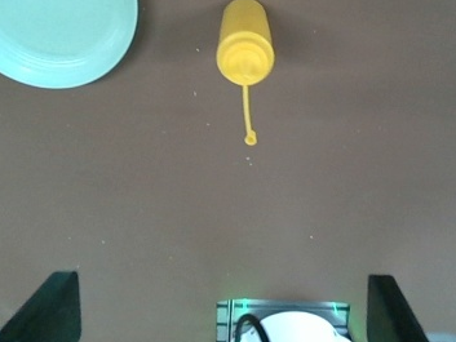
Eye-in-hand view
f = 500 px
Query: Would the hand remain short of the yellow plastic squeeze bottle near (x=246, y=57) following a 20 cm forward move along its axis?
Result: yes
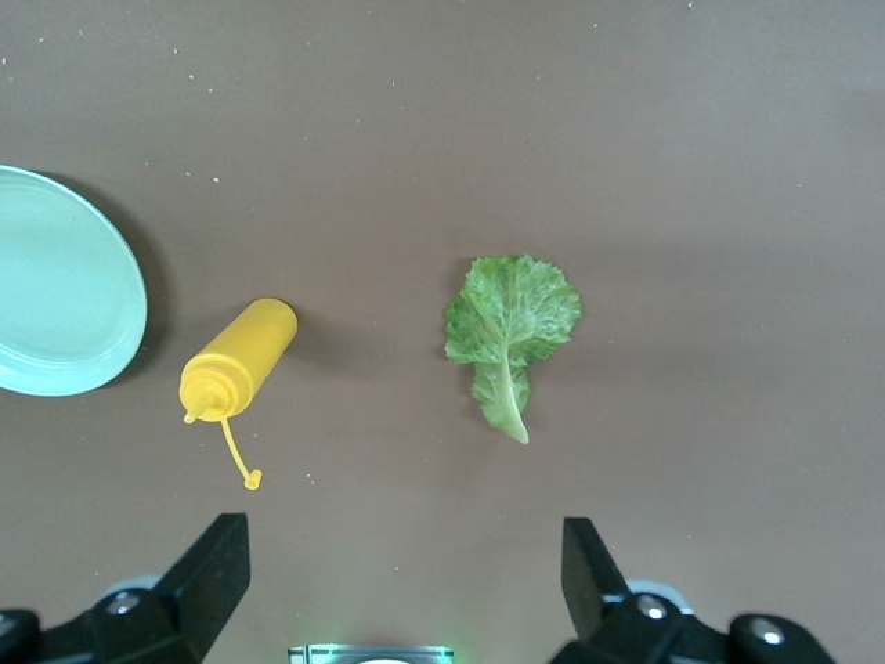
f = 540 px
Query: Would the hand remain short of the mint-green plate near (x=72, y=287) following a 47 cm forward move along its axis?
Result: no
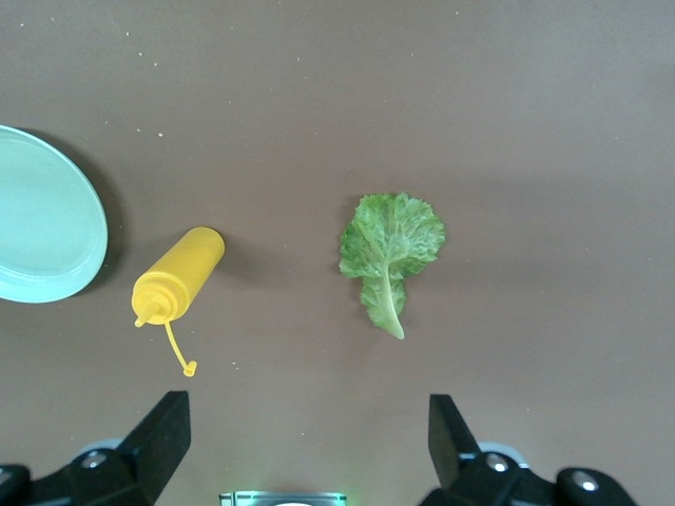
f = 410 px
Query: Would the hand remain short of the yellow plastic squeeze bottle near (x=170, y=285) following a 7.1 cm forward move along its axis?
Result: yes
